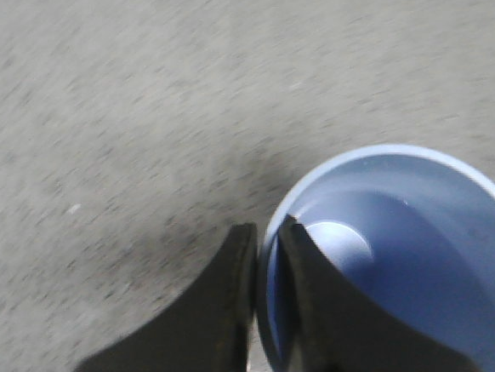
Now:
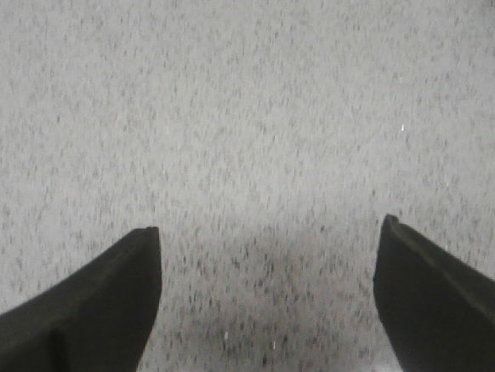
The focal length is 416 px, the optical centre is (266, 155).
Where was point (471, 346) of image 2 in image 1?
on the gripper
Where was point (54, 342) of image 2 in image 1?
on the gripper
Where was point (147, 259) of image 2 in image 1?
on the gripper
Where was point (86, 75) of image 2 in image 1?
out of view
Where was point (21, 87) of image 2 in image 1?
out of view
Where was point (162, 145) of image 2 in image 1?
out of view
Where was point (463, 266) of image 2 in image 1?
on the gripper
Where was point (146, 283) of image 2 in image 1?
on the gripper
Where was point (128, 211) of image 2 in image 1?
out of view
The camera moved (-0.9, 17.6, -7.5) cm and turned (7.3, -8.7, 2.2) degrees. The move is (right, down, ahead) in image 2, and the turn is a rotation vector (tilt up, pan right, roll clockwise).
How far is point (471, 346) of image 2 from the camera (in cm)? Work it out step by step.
Same point in image 1: it moves with the camera, so can't triangulate
Depth by eye ≈ 7.3 cm
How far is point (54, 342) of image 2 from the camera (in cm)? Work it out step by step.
Same point in image 1: it moves with the camera, so can't triangulate
Depth by eye ≈ 6.6 cm
